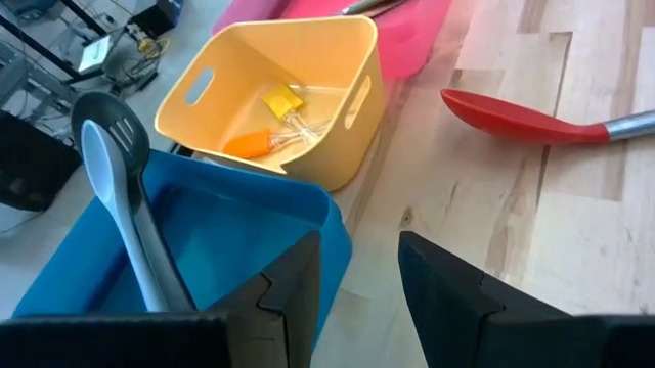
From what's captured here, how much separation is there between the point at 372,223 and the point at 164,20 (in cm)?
307.2

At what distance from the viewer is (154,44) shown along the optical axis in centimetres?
267.2

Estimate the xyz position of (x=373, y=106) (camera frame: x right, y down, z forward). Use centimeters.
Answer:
(3.6, -6.7, 27.8)

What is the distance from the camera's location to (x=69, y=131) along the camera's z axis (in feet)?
7.766

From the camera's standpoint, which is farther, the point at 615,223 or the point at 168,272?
the point at 168,272

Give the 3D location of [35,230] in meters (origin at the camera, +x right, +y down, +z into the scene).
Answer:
(-1.871, 0.276, 2.077)

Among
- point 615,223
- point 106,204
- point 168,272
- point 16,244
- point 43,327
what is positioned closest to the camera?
point 43,327

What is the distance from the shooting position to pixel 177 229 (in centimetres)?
34.7

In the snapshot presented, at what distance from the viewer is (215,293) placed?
0.955 ft

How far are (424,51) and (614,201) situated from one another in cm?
19.4

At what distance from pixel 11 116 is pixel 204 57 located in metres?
2.355

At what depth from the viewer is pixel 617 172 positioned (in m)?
0.214

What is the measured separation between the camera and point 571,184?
22.2 cm

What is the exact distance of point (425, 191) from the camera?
0.261m

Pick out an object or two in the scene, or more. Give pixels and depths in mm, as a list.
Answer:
- black slotted spatula (102, 112): 329 mm
- teal bin (257, 220): 311 mm
- grey-blue spoon (117, 199): 284 mm

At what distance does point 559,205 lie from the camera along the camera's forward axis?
0.218 m

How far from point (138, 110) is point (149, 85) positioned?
0.236 metres

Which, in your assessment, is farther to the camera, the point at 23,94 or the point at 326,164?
the point at 23,94
